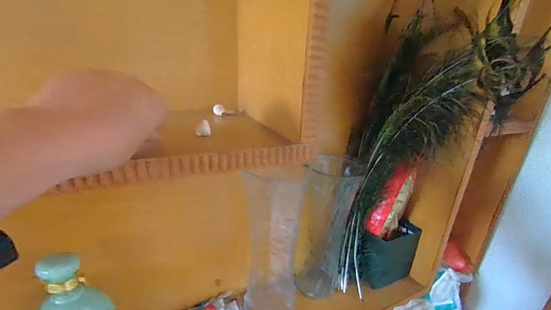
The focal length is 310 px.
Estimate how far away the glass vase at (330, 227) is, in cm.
64.3
